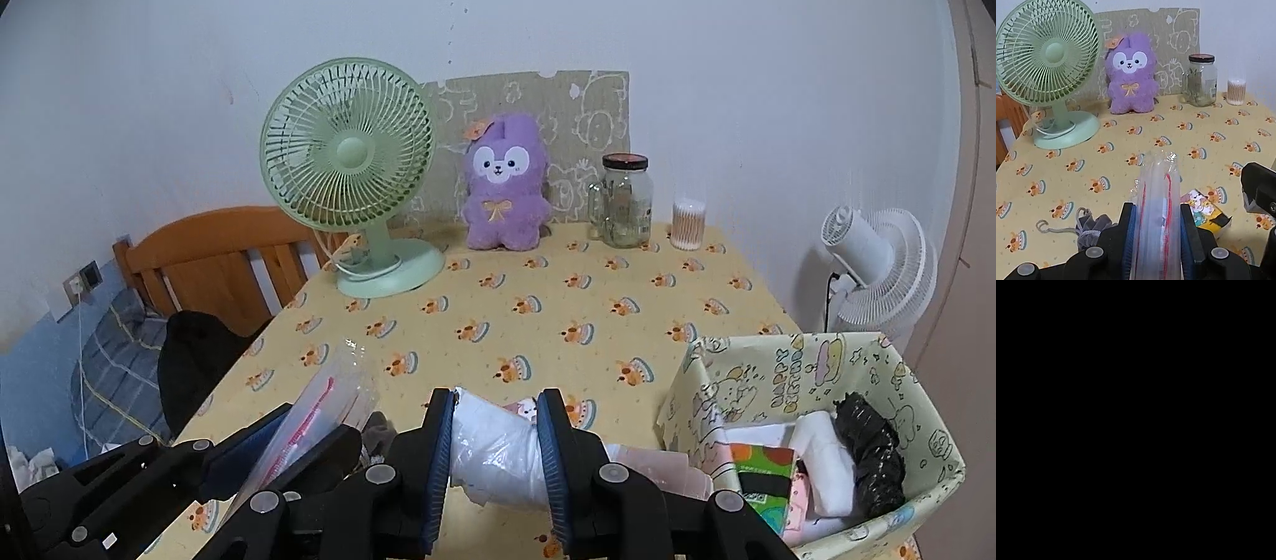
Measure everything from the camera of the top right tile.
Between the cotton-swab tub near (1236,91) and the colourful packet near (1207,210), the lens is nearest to the colourful packet.
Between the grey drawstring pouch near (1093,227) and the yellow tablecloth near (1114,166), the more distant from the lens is the yellow tablecloth.
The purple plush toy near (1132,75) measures 13.0 centimetres across.
